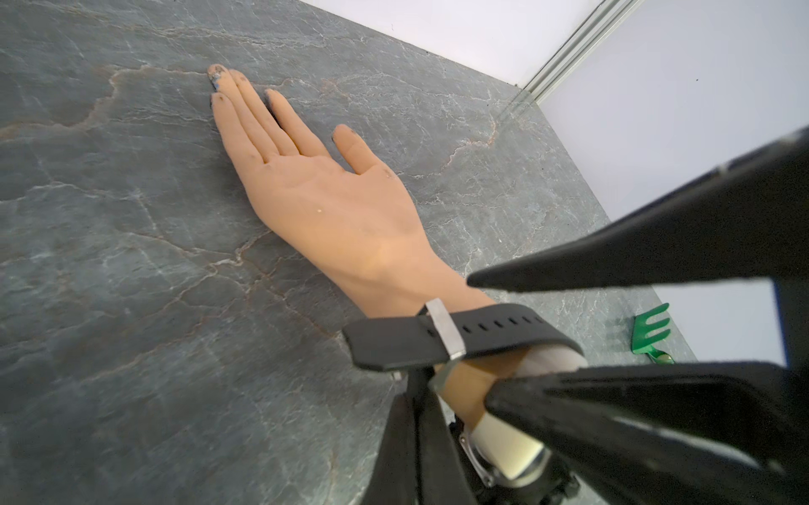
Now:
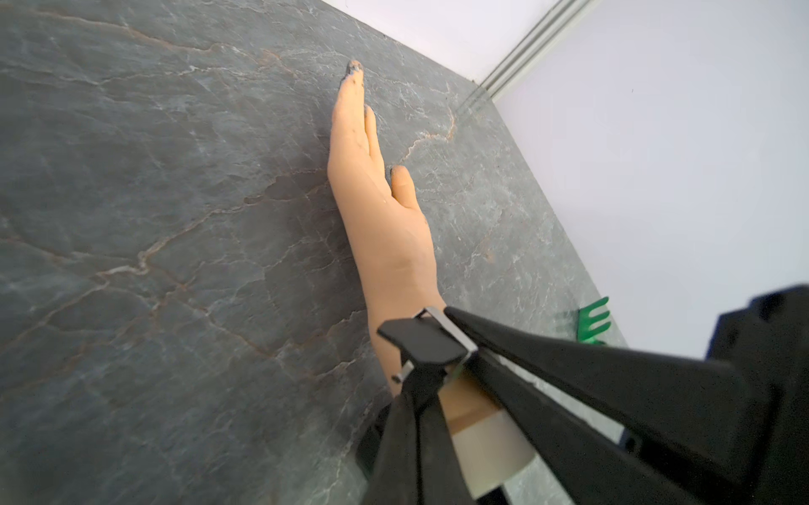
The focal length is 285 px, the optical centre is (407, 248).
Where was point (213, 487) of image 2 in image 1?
[291, 434]
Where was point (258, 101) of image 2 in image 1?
[319, 124]
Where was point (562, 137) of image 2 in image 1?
[613, 136]
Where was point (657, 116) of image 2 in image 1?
[726, 106]
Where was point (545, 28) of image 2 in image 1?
[592, 25]
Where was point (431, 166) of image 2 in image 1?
[472, 171]
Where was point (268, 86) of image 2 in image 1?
[327, 109]
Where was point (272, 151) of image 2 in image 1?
hidden
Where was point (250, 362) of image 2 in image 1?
[317, 340]
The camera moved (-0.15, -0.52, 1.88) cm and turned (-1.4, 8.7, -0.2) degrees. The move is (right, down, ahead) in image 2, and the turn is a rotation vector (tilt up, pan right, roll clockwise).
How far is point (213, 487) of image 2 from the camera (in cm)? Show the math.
Same point in image 1: (291, 434)
Lens distortion: small, but non-square pixels can throw off triangulation
Depth ≈ 10.4 cm
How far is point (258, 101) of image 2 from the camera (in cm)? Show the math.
Same point in image 1: (319, 124)
Lens distortion: small, but non-square pixels can throw off triangulation
Depth ≈ 19.2 cm
